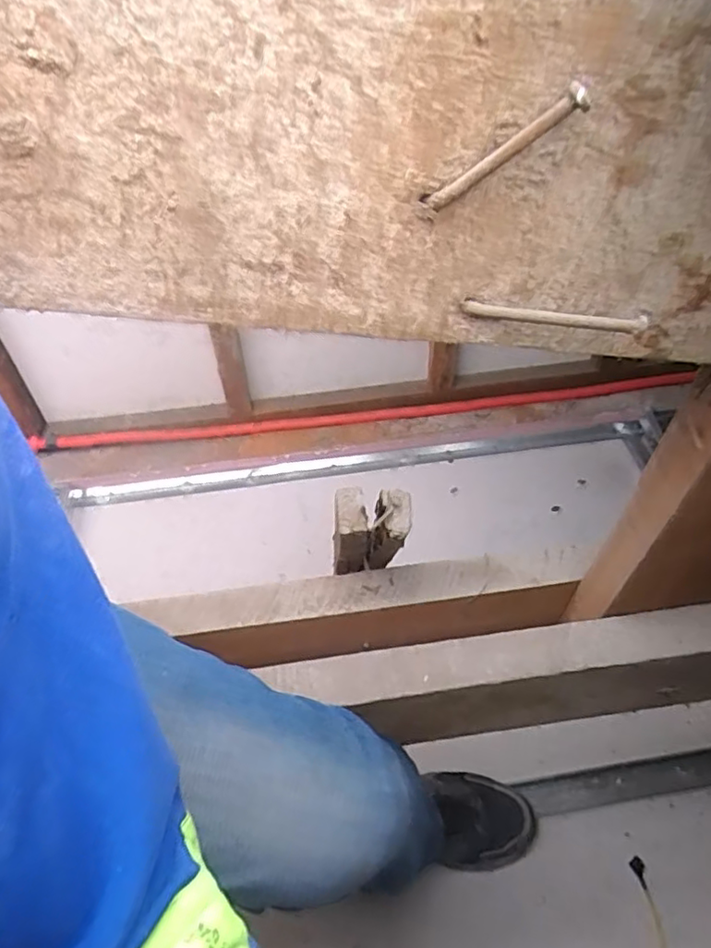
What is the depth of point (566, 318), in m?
0.260
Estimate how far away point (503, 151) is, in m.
0.210
